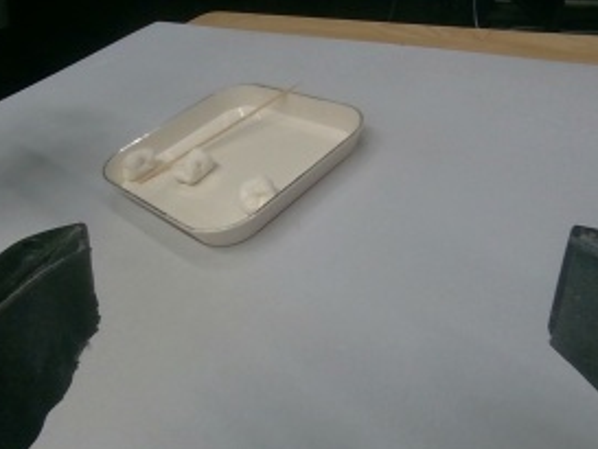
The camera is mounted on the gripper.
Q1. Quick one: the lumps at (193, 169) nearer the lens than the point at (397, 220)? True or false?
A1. False

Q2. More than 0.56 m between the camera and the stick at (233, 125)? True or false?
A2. False

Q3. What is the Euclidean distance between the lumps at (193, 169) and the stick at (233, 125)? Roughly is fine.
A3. Roughly 0.07 m

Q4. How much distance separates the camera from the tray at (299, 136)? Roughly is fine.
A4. Roughly 0.35 m

